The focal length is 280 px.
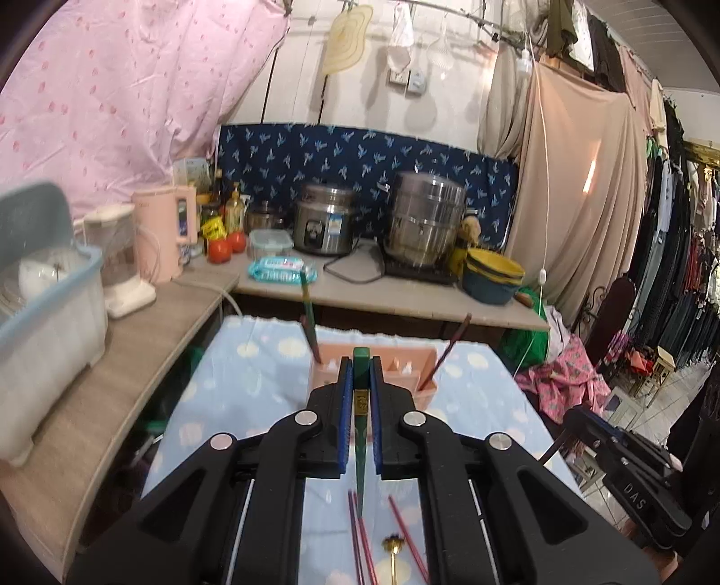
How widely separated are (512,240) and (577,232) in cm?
39.1

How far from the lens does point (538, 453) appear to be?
373 millimetres

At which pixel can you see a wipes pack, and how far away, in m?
(281, 271), 0.772 m

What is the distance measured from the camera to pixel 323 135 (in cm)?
106.5

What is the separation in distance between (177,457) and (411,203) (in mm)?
912

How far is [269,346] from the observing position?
53.9 centimetres

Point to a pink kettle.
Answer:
(166, 232)

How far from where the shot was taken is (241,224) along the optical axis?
105.6 centimetres

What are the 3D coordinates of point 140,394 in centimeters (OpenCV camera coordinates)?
(-33.3, 15.6, 29.8)

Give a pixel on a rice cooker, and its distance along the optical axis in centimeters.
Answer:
(324,225), 95.7 centimeters

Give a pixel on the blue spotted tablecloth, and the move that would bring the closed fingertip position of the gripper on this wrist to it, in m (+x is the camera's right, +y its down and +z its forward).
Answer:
(251,387), offset (-0.187, 0.130, 0.299)

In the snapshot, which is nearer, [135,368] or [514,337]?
[135,368]

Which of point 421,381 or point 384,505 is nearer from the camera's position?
point 384,505

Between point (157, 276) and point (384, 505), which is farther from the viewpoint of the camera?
point (157, 276)

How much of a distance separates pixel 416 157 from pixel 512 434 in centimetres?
111.8

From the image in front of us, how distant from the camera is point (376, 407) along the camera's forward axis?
0.088 meters

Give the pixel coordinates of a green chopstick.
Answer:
(360, 432)

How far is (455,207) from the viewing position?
883mm

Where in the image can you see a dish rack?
(44,306)

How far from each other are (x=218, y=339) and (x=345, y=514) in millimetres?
416

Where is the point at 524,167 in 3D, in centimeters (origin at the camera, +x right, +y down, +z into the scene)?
(75.6, -57.6, 102.1)

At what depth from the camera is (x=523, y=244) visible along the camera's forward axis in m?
1.156

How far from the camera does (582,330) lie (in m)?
1.089
